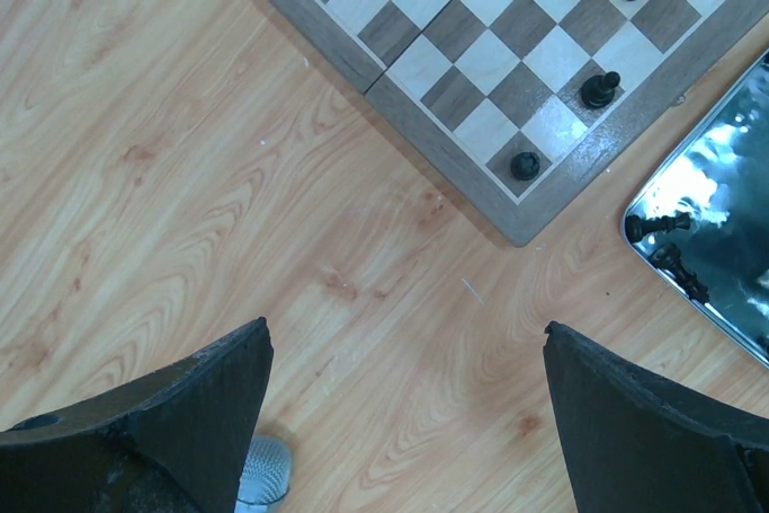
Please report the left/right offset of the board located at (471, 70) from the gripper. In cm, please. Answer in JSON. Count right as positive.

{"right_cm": 3.8}

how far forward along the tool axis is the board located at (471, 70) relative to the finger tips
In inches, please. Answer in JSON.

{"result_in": 8.5}

